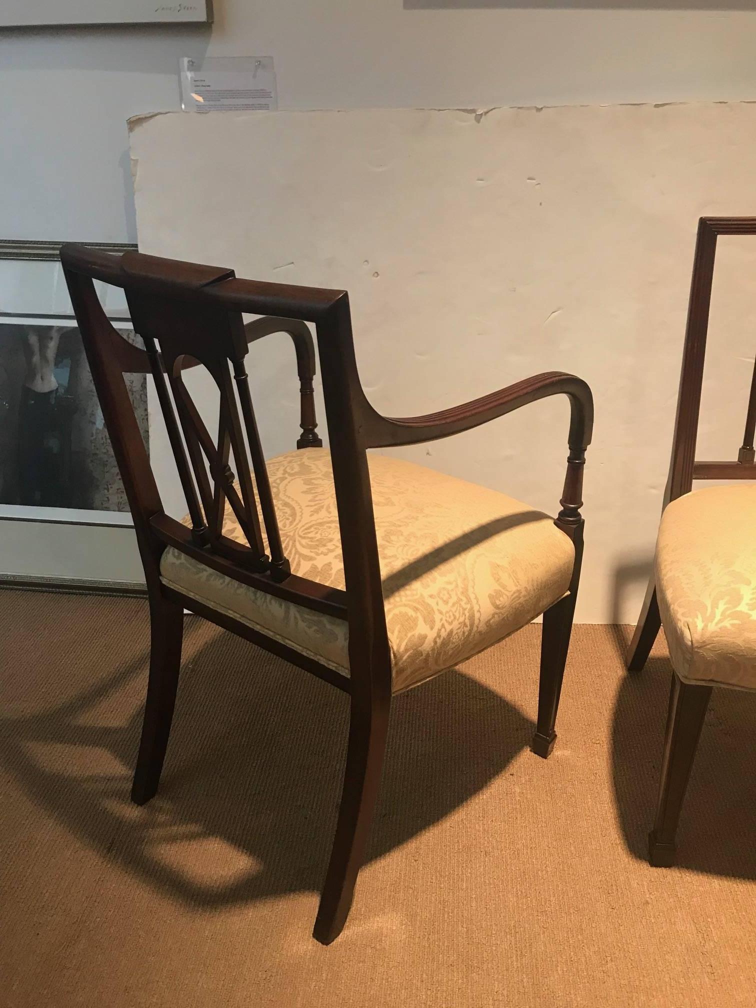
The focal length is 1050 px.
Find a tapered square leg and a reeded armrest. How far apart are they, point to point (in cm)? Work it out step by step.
Tapered square leg: pixel (676, 766), depth: about 162.3 cm
Reeded armrest: pixel (491, 411), depth: about 150.6 cm
Offset in the image plane: about 61.6 cm
Depth offset = 162.3 - 150.6 = 11.7 cm
Total distance = sqrt(offset in the image plane^2 + depth offset^2) = sqrt(61.6^2 + 11.7^2) = 62.7 cm
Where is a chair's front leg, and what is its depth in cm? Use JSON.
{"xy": [560, 609], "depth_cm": 178.5}
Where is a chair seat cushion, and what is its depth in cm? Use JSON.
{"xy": [423, 563], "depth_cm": 152.0}
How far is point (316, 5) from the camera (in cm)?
189.1
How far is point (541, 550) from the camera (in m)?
1.637
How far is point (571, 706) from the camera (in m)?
2.069
